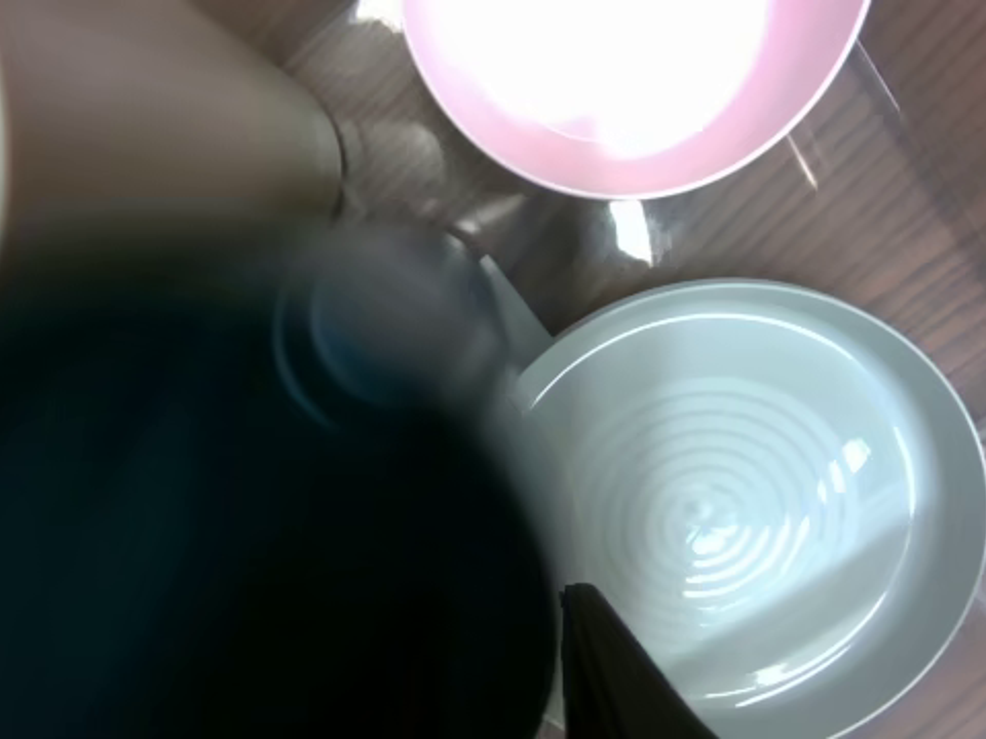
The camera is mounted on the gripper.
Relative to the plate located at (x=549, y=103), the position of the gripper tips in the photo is lower.
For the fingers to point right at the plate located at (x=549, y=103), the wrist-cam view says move up.
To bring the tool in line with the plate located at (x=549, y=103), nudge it right.
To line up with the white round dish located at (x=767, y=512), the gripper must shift right.
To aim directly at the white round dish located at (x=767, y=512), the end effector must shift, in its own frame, down.
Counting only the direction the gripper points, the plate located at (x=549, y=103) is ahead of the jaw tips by 15 centimeters.
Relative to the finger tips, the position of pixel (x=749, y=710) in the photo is lower.
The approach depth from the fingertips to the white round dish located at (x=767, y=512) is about 13 centimeters.
